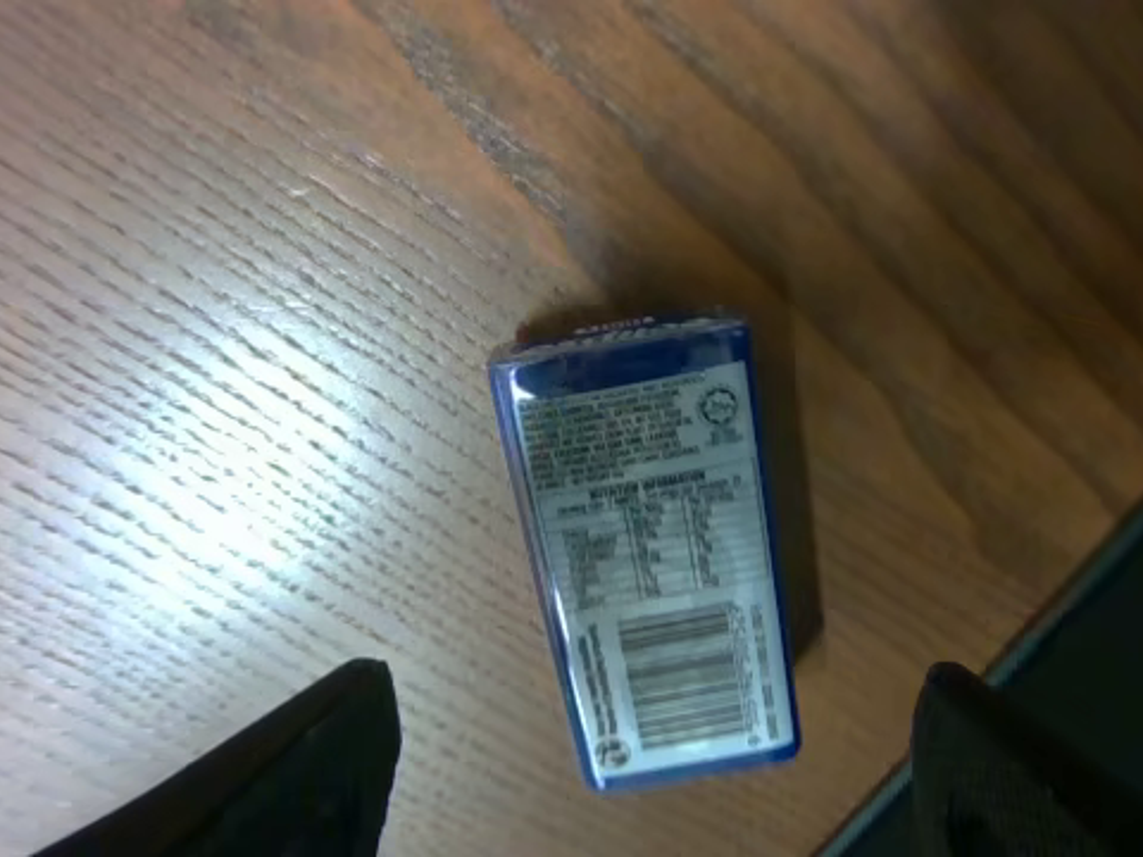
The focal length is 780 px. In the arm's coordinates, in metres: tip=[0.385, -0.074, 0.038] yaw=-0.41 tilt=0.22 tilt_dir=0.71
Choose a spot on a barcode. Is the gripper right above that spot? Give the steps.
Barcode: pixel (677, 643)
Where the gripper would land: (626, 603)
Gap right in the picture ≈ 0.008 m
Gap up in the picture ≈ -0.008 m
Picture right, in the arm's axes = (cos(yaw), sin(yaw)) = (cos(-0.41), sin(-0.41)) = (0.917, -0.399)
Picture up, in the arm's axes = (-sin(yaw), cos(yaw)) = (0.399, 0.917)
Move = gap right × picture right + gap up × picture up = 0.008 × (0.917, -0.399) + (-0.008) × (0.399, 0.917) = (0.004, -0.011) m
New position = tip + move = (0.385, -0.074) + (0.004, -0.011) = (0.389, -0.085) m
Length of the move = √(0.004² + (-0.011)²) = 0.012 m
Lined up (within 0.02 m)? 0.012 < 0.02, so yes
